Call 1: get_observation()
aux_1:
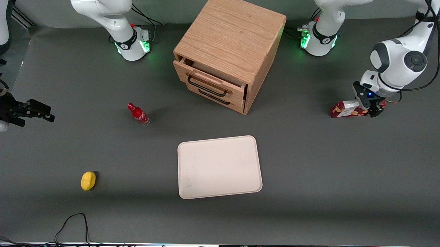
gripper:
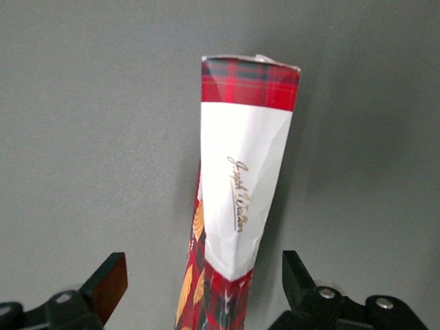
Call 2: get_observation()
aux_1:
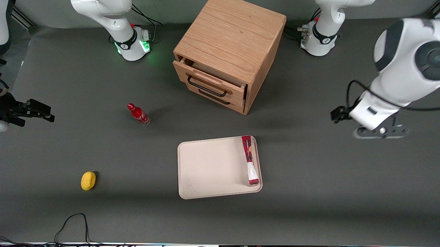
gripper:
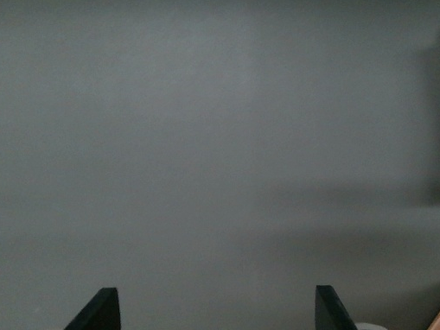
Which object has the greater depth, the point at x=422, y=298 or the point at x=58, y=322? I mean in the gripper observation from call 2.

point at x=58, y=322

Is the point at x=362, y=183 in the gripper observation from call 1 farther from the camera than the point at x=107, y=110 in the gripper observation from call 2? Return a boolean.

False

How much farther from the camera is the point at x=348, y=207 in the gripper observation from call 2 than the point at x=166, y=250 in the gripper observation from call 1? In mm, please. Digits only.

253

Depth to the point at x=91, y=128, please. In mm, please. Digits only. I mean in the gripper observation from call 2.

527

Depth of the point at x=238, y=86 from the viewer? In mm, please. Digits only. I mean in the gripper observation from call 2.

486

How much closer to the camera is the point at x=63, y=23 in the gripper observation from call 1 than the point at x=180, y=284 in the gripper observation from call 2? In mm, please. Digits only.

346

